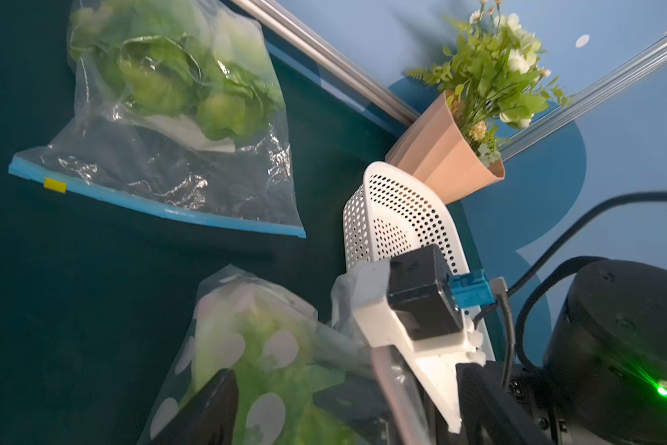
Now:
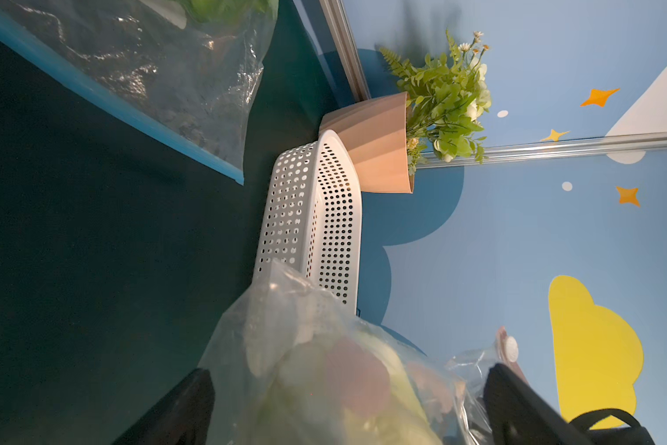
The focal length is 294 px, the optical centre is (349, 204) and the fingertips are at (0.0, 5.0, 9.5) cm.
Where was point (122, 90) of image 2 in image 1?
[191, 204]
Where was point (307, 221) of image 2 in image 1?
[372, 245]
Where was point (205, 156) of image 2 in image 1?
[264, 226]
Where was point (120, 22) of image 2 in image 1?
[177, 165]
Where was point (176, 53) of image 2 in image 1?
[222, 167]
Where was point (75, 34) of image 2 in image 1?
[156, 184]
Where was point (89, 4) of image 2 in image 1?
[160, 165]
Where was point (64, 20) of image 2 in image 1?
[150, 180]
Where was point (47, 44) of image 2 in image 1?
[144, 196]
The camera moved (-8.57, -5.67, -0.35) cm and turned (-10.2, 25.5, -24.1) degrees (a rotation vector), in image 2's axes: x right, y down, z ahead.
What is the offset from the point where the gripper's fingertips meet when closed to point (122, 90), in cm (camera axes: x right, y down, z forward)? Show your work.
Same point in image 1: (191, 204)
Lens distortion: small
Without the rotation = (191, 204) rotated by (10.2, -25.5, 24.1) degrees = (-24, 1)
Shift in x = -24 - 122 = -146 px
Pixels from centre = -24 - 349 = -373 px
Depth = (focal length * move right - pixels from centre * move ahead) / shift = (294 * (-8.57) - (-373) * (-0.35)) / (-146) = (-2519.58 - 130.55) / (-146) = -2650.13 / (-146) = 18.2 cm
Right of the camera ~ -14.0 cm
Down from the camera ~ -6.7 cm
Offset = (right, down, depth) - fingertips = (-14.0, -6.7, 18.2) - (0.0, 5.0, 9.5) = (-14.0, -11.7, 8.7) cm
Would closing now pinch that exact spot? no
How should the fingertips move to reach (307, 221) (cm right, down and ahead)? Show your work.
Same point in image 1: (372, 245)
Lens distortion: small
Without the rotation = (372, 245) rotated by (10.2, -25.5, 24.1) degrees = (231, 171)
Shift in x = 231 - 307 = -76 px
Pixels from centre = 231 - 349 = -118 px
Depth = (focal length * move right - pixels from centre * move ahead) / shift = (294 * (-8.57) - (-118) * (-0.35)) / (-76) = (-2519.58 - 41.3) / (-76) = -2560.88 / (-76) = 33.7 cm
Right of the camera ~ -4.7 cm
Down from the camera ~ 1.8 cm
Offset = (right, down, depth) - fingertips = (-4.7, 1.8, 33.7) - (0.0, 5.0, 9.5) = (-4.7, -3.2, 24.2) cm
Would closing now pinch that exact spot? no
